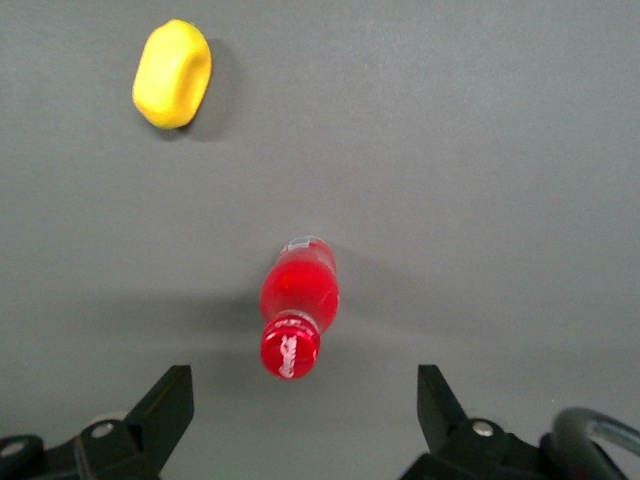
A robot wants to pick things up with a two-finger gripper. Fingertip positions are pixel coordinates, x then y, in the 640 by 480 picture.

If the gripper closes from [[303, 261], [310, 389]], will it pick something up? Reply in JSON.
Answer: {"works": true}

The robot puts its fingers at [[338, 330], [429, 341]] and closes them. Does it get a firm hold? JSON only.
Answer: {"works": false, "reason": "misses"}

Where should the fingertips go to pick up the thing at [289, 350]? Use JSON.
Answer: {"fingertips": [[245, 322], [339, 333]]}

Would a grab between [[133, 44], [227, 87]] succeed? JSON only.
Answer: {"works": true}

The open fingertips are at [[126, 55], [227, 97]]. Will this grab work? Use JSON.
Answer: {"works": true}

